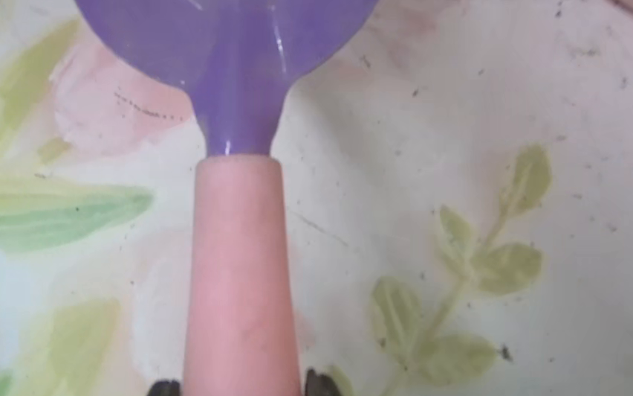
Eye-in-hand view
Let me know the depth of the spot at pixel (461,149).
7.6 inches
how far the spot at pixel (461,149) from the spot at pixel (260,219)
4.8 inches
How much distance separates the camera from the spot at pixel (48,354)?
6.8 inches
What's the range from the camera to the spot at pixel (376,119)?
7.6 inches
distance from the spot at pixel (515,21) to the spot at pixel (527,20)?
0.2 inches
